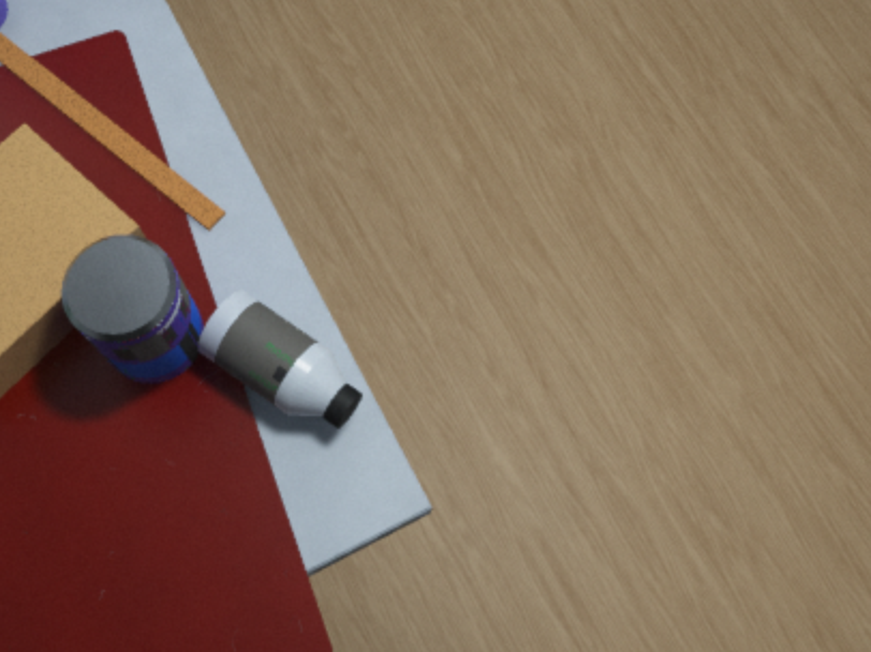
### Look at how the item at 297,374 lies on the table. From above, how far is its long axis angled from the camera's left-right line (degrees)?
35 deg.

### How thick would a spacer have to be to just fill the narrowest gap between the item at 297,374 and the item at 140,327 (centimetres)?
0.6 centimetres.

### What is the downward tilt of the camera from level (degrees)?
72 deg.

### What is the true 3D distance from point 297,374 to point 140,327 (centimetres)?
11.1 centimetres.

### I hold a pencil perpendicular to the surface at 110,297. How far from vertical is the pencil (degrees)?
0 deg.

